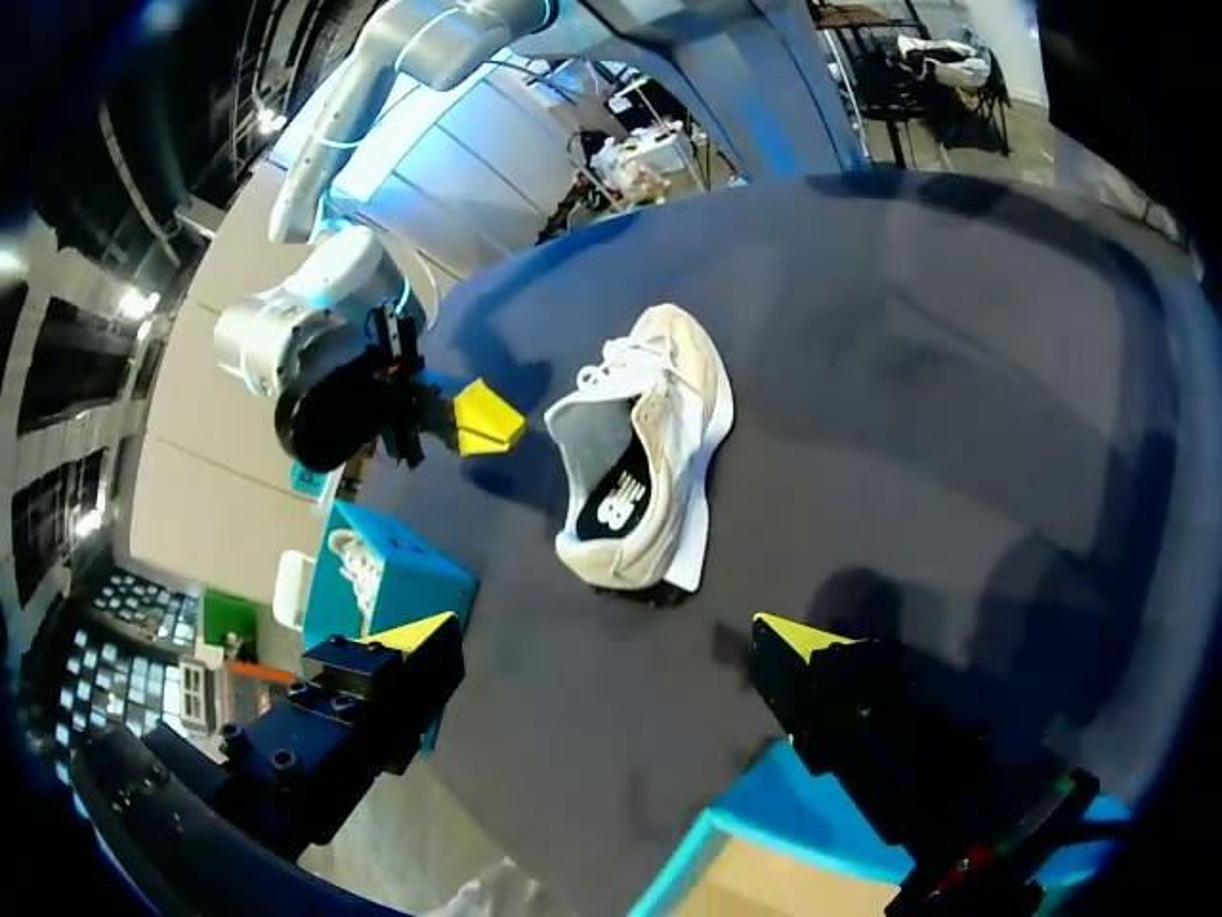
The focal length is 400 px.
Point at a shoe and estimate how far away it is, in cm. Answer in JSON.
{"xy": [646, 419], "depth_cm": 27.8}
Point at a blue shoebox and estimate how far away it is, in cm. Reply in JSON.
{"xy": [422, 583], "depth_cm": 44.3}
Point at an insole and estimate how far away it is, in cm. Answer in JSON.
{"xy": [617, 505], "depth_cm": 31.7}
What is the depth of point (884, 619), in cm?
22.7
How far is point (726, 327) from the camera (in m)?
0.402
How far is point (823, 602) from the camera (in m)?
0.261
